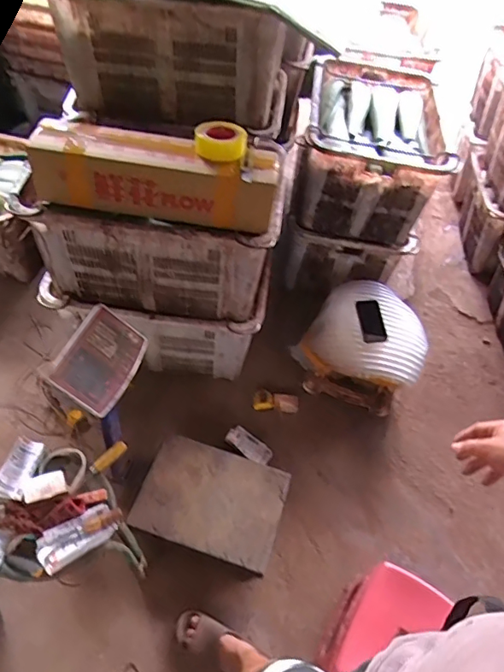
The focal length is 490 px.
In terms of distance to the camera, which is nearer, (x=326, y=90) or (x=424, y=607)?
(x=424, y=607)

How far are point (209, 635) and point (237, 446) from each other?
0.572m

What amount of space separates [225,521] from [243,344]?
0.566 metres

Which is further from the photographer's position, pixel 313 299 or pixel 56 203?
pixel 313 299

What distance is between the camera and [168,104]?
4.942 feet

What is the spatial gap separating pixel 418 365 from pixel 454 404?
17.30 inches

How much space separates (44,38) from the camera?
7.501 feet

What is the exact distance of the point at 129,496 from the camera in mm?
1482

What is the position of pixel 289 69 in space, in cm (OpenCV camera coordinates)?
(15.1, -108.2, 200.7)

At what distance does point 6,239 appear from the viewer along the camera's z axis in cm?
182.7

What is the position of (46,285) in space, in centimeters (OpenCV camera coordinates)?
(-63.9, -15.8, 153.5)

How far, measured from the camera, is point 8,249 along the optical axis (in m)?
1.857

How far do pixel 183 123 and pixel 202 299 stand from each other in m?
0.590

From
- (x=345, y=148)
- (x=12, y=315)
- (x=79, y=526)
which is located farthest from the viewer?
(x=12, y=315)

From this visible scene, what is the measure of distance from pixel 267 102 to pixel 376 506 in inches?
53.92

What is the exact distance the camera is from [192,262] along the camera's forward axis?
132.7 cm

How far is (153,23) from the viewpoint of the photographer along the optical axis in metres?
1.280

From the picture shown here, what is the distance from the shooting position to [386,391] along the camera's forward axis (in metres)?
1.802

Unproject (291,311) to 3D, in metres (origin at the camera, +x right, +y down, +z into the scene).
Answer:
(0.173, -0.106, 2.149)

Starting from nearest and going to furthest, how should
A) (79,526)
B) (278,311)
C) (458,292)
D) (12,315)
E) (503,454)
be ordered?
(503,454) < (79,526) < (12,315) < (278,311) < (458,292)

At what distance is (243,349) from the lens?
5.562 feet

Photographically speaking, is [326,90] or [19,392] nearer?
[19,392]

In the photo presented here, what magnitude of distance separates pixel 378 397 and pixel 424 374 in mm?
350
